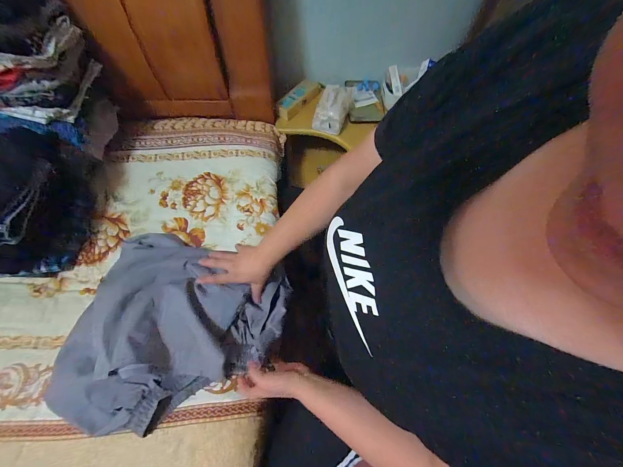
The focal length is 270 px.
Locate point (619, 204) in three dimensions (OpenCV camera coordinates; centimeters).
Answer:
(18.0, -1.7, 15.5)

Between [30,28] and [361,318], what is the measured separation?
2.790 feet

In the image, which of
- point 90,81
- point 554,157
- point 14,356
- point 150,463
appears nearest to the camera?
point 554,157

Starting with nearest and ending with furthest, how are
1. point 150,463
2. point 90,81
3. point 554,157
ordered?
point 554,157
point 150,463
point 90,81

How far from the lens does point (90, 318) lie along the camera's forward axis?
19.45 inches

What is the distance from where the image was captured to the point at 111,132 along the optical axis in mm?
700

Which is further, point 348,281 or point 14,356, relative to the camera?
point 14,356

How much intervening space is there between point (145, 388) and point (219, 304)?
17.8 cm

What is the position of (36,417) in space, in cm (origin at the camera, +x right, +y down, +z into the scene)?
(-47.9, 32.0, 46.4)

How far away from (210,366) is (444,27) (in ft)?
3.377

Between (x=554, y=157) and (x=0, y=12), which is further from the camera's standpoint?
(x=0, y=12)

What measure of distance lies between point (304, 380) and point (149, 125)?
2.564ft

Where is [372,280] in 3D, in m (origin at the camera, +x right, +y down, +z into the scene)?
(0.063, 0.049, 0.275)

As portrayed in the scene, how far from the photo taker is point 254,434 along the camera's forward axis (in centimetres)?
47.4

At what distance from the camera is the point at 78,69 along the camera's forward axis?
0.608 metres

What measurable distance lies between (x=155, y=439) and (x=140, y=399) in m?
0.069

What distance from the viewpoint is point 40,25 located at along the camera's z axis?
54.6 cm

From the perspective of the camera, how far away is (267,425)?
486mm

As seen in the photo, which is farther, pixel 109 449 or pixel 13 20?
pixel 13 20

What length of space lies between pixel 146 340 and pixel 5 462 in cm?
29.8

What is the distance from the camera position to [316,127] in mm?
823

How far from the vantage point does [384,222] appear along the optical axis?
0.272 meters

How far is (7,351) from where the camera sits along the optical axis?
0.507 m
